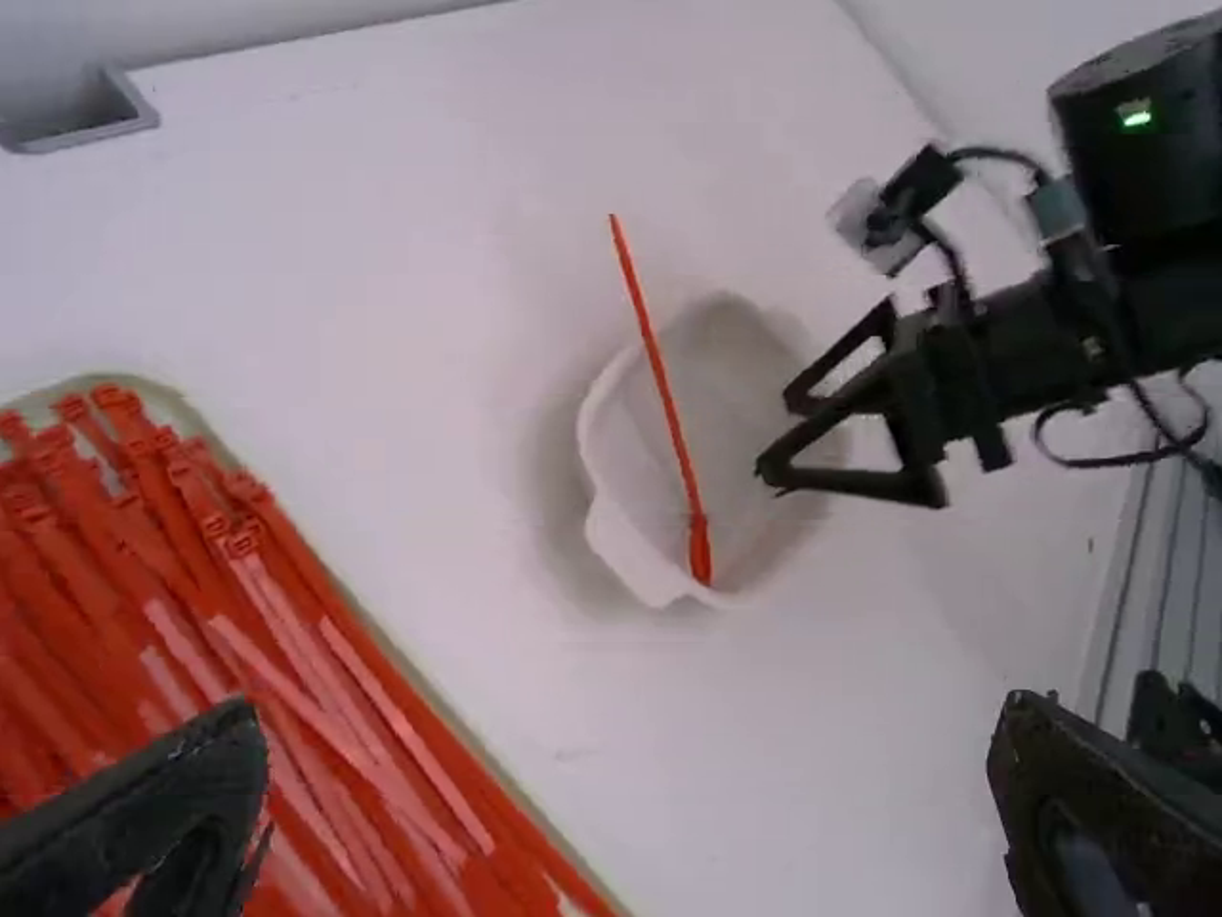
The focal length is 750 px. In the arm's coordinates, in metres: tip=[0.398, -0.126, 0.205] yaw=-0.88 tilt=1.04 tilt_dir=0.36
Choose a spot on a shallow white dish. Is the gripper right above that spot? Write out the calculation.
Shallow white dish: at (596, 480)
Going straight down, the gripper lands at: (337, 821)
Offset right in the picture: about 0.087 m
Offset up in the picture: about 0.146 m
Picture right, in the arm's axes = (cos(yaw), sin(yaw)) = (cos(-0.88), sin(-0.88)) = (0.637, -0.771)
Picture up, in the arm's axes = (-sin(yaw), cos(yaw)) = (0.771, 0.637)
Move = offset right * picture right + offset up * picture up = 0.087 * (0.637, -0.771) + 0.146 * (0.771, 0.637) = (0.168, 0.026) m
Goal = tip + move = (0.398, -0.126) + (0.168, 0.026) = (0.566, -0.100) m
Length of the move = sqrt(0.168^2 + 0.026^2) = 0.170 m
Lined up (within 0.02 m)? 0.170 >= 0.02, so no
